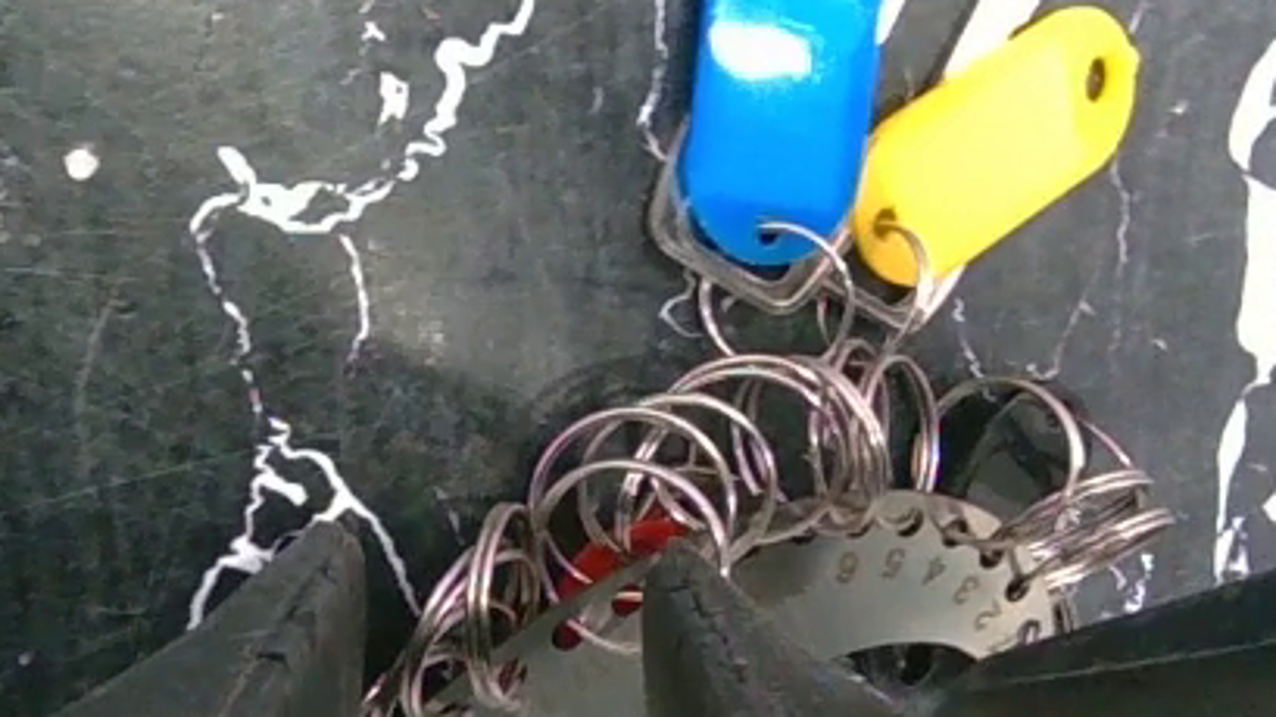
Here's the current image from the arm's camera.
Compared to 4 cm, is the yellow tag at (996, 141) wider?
nope
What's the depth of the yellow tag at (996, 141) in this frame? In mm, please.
approx. 162 mm
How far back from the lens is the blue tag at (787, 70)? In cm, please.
approx. 15 cm
